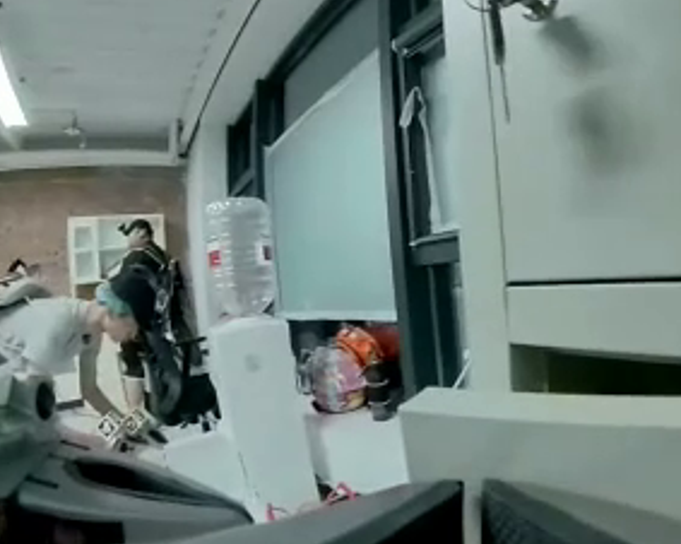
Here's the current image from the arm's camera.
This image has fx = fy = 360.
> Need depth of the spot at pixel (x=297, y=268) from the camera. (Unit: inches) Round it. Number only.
98
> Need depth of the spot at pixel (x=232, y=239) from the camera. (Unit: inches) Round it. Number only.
58
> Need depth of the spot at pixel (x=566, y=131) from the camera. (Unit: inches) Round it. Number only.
5
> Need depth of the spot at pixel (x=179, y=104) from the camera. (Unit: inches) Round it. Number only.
145
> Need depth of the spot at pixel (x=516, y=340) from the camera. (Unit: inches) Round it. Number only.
6
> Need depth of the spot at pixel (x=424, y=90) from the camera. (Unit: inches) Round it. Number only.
52
